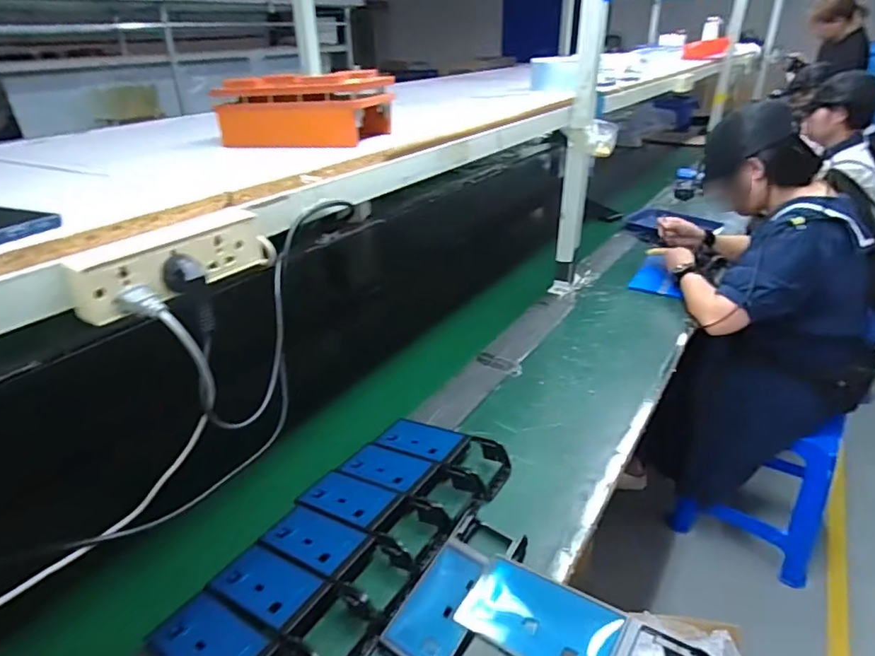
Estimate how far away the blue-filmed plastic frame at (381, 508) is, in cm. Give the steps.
Endpoints: (321, 479), (449, 522)
True span: about 18.3 cm
Apparent span = sqrt((449 - 321)^2 + (522 - 479)^2) = 135 px
Focal length: about 540 px
Distance from the camera = focal length * true span / apparent span = 540 * 18.3 / 135 = 73.2 cm
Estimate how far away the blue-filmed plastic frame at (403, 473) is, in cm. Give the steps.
Endpoints: (349, 458), (482, 496)
True span: about 20.2 cm
Apparent span = sqrt((482 - 349)^2 + (496 - 458)^2) = 138 px
Distance from the camera = focal length * true span / apparent span = 540 * 20.2 / 138 = 79.0 cm
